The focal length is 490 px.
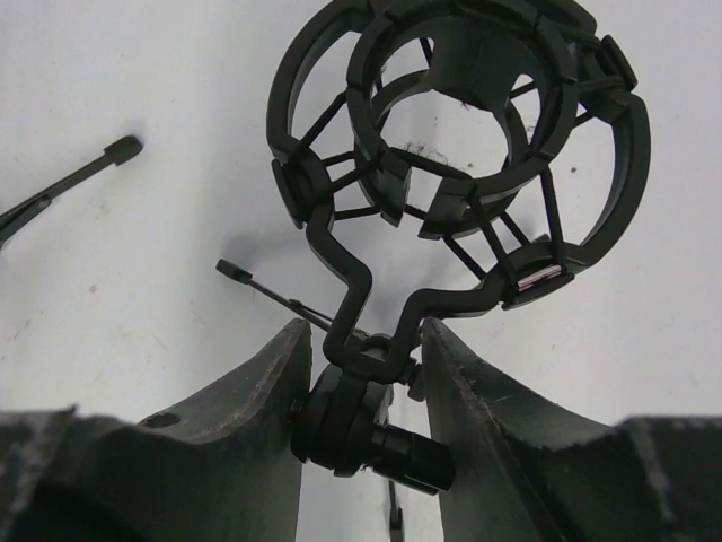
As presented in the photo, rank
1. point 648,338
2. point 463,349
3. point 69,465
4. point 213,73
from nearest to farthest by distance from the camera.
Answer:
point 69,465 < point 463,349 < point 648,338 < point 213,73

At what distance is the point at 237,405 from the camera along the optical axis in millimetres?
82

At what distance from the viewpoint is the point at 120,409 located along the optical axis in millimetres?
303

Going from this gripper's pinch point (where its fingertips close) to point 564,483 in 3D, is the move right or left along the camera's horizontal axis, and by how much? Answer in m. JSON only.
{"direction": "right", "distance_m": 0.019}

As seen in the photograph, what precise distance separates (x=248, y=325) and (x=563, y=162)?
0.736ft

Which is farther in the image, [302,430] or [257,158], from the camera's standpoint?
[257,158]

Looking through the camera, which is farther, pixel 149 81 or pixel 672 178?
pixel 149 81

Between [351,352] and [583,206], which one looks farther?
[583,206]

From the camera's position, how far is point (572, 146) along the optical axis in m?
0.307

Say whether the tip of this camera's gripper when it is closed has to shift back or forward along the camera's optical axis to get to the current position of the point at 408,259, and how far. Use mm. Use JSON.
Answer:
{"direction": "forward", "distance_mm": 155}

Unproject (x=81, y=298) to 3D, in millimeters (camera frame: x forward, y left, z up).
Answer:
(312, 179, -18)

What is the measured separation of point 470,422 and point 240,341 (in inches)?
9.51

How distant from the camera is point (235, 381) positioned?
9.5 centimetres

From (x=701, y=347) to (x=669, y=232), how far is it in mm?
73

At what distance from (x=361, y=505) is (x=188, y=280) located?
0.175 meters

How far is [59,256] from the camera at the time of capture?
0.315 meters

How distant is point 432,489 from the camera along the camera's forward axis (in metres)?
0.112

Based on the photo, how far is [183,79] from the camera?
32.4 centimetres

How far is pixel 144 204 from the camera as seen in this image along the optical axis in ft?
1.037

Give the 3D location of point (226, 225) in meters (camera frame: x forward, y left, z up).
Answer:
(0.312, 0.086, 0.029)

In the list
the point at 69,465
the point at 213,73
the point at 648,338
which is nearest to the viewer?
the point at 69,465

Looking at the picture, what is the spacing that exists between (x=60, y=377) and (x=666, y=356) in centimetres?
37.7

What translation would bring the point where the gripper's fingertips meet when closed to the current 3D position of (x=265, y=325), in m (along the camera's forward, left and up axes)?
(0.155, 0.062, -0.016)

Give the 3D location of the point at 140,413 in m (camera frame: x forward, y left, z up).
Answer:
(0.302, 0.137, -0.089)

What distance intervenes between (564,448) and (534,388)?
0.269 m

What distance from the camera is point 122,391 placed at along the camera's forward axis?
0.997 ft

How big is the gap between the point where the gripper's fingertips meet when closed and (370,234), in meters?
0.163
